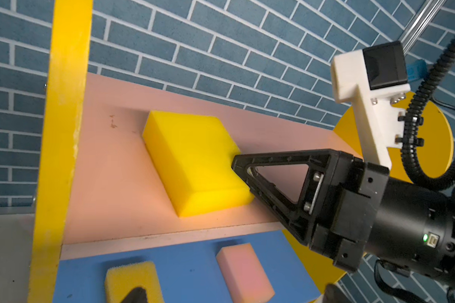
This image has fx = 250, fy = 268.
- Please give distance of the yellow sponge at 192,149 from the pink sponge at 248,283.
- 13.1 inches
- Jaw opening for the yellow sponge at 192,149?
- 2.8 inches
